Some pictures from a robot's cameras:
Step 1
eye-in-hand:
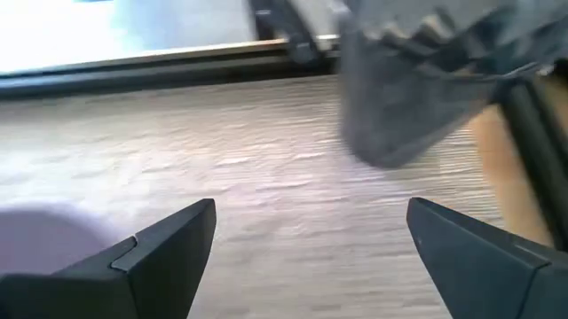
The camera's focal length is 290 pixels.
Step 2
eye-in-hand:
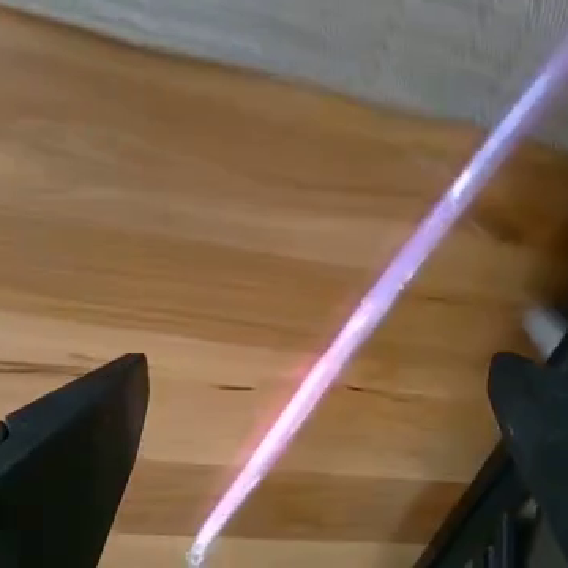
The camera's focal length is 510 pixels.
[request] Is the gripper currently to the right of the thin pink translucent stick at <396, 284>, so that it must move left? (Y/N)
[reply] N
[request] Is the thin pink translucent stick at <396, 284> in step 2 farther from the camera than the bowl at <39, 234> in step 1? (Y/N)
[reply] N
